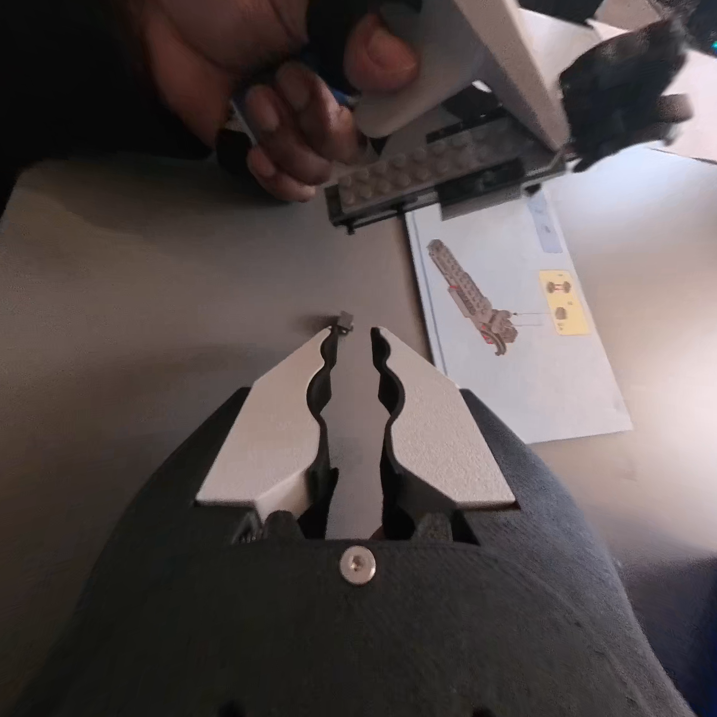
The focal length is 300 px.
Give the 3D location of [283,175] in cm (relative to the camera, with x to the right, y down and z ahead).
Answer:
(-4.1, -10.0, 16.4)

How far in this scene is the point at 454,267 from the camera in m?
0.203

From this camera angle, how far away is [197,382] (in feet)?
0.496

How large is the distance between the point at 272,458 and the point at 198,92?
178 millimetres

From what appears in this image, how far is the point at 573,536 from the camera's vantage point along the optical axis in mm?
59

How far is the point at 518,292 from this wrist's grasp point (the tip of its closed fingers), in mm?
127

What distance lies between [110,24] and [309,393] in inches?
7.18

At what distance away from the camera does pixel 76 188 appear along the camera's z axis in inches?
6.68

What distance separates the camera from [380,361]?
12.9 cm

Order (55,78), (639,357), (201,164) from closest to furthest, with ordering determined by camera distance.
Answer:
(55,78), (201,164), (639,357)

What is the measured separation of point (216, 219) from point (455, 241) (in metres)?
0.156

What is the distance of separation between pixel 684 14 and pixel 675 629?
13.758 ft

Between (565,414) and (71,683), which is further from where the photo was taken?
(565,414)

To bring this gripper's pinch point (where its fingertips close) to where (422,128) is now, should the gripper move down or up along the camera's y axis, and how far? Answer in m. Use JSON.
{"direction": "up", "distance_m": 0.092}

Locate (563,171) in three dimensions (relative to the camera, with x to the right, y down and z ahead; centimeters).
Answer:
(7.8, -7.1, 11.5)

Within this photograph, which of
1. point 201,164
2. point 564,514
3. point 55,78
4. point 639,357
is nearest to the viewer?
point 564,514

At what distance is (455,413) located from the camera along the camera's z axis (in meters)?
0.087

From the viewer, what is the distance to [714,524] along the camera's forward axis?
7.17 inches

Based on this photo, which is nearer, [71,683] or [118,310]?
[71,683]

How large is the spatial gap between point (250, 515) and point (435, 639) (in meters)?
0.039

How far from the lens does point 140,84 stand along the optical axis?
14.3cm

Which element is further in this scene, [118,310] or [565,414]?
[565,414]

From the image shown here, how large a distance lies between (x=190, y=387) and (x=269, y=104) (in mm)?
139

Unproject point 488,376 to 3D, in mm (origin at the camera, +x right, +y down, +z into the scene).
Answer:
(79, 11, 182)

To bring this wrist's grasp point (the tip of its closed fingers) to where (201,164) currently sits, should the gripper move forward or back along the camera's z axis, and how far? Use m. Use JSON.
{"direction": "forward", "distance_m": 0.037}

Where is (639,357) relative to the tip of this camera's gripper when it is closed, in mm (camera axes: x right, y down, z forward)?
(199, 14, 58)

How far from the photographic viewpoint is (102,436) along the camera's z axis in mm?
136
